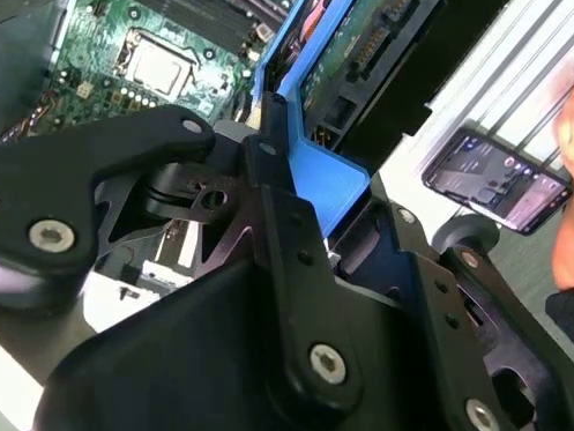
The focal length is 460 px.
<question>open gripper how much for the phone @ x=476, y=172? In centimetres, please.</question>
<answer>Roughly 7.9 centimetres.</answer>
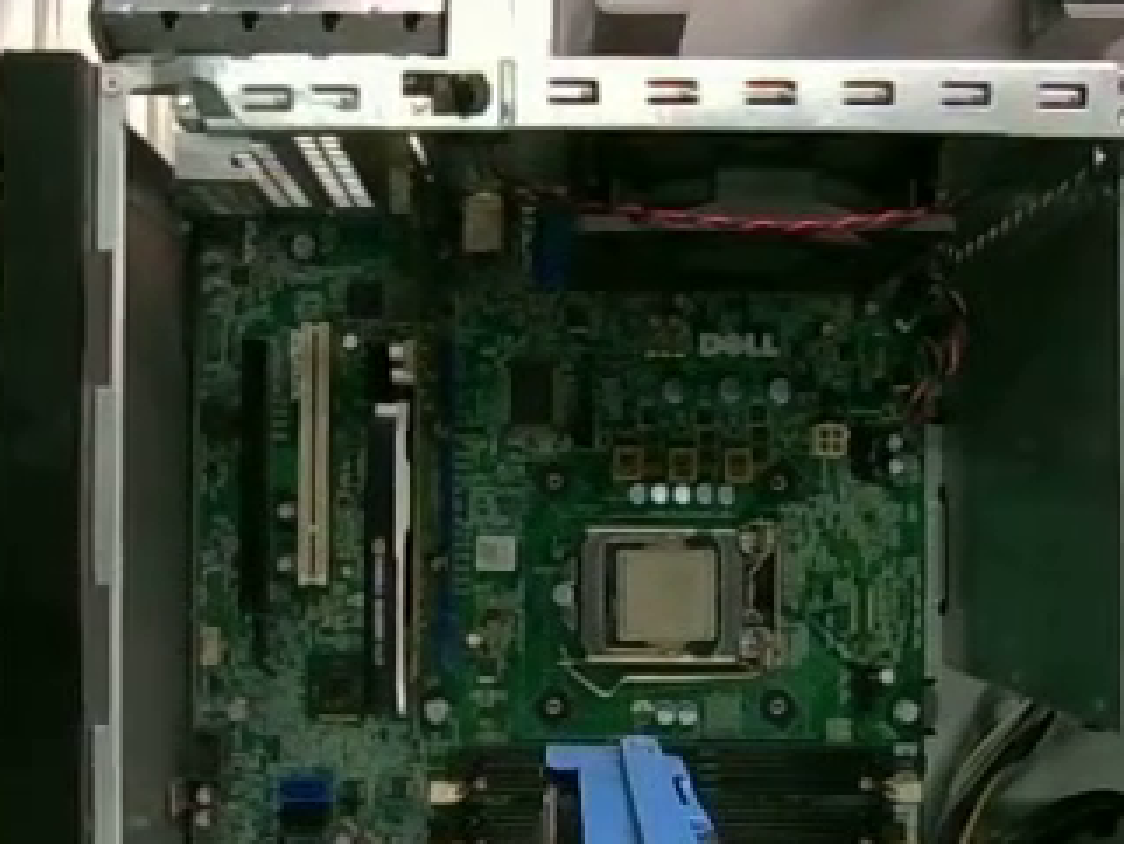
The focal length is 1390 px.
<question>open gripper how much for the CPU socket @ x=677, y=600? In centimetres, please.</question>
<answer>Roughly 6.5 centimetres.</answer>
